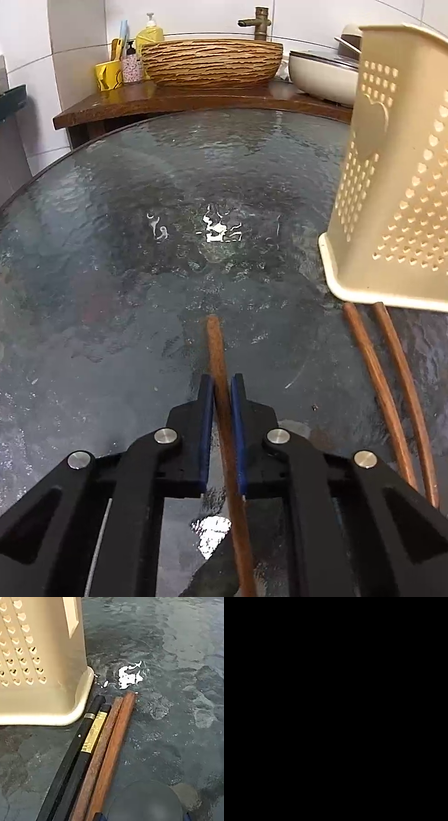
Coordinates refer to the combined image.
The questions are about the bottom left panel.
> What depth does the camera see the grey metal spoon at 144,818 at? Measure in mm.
116
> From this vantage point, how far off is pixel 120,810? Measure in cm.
12.4
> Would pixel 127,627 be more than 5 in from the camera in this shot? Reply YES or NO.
YES
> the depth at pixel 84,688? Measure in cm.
19.3
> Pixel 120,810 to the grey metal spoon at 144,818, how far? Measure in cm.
1.4
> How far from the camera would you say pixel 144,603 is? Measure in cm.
32.4
